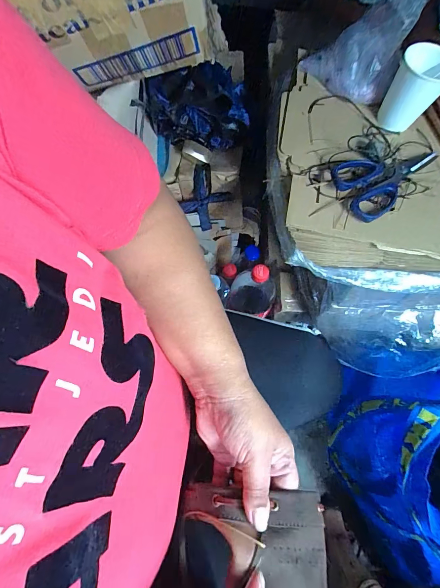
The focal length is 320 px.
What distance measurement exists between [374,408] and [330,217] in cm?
30.4

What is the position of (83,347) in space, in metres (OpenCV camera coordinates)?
(-0.068, 0.027, 0.159)

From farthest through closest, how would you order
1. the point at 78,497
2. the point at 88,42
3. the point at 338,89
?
the point at 338,89 → the point at 88,42 → the point at 78,497

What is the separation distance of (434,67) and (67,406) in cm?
57.4

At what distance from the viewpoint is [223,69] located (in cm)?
56.9

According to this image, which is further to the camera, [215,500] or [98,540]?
[215,500]

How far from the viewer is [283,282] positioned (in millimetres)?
658

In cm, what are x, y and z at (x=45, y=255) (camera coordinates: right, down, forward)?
(-8.6, -1.9, 15.5)

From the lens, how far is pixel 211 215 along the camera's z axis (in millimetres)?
641

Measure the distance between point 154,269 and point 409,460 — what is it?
1.233 feet

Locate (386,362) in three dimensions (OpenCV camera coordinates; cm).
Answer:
(27.5, 11.3, 52.6)

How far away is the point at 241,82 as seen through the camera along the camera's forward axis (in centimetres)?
58.9

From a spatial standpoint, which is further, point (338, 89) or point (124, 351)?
point (338, 89)

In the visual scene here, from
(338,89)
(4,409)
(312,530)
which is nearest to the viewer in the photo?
(4,409)

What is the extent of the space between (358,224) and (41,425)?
40.0cm

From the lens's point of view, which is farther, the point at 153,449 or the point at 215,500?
the point at 215,500

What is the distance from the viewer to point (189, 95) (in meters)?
0.495

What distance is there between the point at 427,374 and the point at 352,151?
38.0 centimetres

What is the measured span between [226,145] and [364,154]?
0.234 m

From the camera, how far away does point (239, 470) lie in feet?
0.992

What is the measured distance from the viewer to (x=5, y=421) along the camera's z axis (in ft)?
0.435

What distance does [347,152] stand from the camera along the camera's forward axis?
43.9 centimetres

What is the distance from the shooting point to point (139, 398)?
192mm
